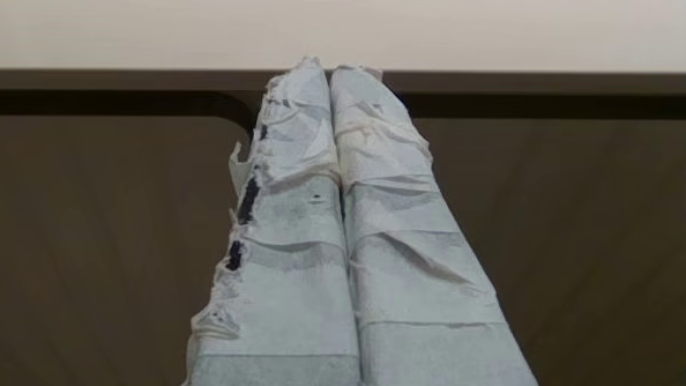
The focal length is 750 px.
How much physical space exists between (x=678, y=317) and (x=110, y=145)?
445 millimetres

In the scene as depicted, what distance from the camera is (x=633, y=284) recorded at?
523mm

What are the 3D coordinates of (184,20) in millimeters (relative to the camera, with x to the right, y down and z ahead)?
(-68, -74, 312)

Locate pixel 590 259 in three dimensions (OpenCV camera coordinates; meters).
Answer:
(0.149, 0.040, 0.480)

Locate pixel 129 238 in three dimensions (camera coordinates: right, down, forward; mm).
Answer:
(-124, 26, 426)

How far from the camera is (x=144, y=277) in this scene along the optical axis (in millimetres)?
478

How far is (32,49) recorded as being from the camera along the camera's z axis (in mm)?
299

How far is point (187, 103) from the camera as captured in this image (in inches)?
12.59

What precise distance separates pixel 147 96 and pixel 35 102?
4.9cm

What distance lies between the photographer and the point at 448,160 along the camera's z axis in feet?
1.199

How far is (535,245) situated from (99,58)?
279 mm

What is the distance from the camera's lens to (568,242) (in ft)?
1.499

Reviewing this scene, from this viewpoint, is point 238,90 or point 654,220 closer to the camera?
point 238,90

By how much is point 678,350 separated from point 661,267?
20.5 cm

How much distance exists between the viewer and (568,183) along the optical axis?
392mm

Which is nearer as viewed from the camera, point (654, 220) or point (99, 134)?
point (99, 134)

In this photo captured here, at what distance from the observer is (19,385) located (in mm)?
696

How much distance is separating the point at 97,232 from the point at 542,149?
0.243 metres

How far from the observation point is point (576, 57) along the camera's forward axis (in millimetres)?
319

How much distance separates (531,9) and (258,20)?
119 millimetres
